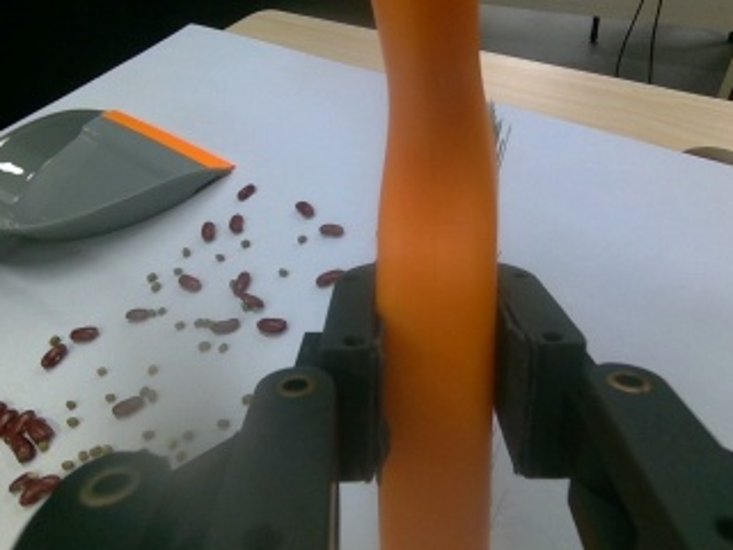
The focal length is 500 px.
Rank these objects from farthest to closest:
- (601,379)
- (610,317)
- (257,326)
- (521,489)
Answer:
(257,326)
(610,317)
(521,489)
(601,379)

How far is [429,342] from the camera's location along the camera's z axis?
85mm

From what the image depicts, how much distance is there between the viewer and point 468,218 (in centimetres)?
8.4

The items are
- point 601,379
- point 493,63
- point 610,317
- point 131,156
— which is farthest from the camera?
point 493,63

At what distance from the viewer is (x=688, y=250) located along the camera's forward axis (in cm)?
25.1

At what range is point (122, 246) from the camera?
33.6 cm

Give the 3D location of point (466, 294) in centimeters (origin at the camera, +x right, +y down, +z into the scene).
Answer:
(1.7, 0.3, 8.4)

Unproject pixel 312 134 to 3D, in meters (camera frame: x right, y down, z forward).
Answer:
(-0.041, -0.108, 0.385)

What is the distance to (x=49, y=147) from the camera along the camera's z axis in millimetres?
426

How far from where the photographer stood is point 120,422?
9.72 inches

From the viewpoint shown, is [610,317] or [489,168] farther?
[610,317]

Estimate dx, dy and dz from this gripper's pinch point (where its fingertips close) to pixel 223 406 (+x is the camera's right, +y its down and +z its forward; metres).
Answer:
(-0.082, 0.057, 0.130)

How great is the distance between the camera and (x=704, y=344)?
0.712ft

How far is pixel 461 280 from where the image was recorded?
0.276ft

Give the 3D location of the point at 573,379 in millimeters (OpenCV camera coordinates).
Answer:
(32, 16, 74)

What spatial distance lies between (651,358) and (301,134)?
0.940ft

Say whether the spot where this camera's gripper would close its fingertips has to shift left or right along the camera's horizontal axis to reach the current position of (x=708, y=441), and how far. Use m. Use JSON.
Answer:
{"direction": "right", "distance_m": 0.026}

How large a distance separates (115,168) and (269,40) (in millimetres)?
255

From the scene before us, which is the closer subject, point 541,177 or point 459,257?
point 459,257

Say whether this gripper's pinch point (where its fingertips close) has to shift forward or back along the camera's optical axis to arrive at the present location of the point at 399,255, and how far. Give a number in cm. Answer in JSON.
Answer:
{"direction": "back", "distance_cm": 2.6}

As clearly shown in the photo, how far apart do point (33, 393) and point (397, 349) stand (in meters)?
0.262

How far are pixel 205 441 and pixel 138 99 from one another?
14.54 inches

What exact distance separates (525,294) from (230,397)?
0.190 metres

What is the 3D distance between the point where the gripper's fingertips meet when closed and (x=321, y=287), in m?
0.173

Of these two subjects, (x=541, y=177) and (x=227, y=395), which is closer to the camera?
(x=227, y=395)

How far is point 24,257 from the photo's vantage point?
34.7 cm

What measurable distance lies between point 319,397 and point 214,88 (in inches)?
17.98
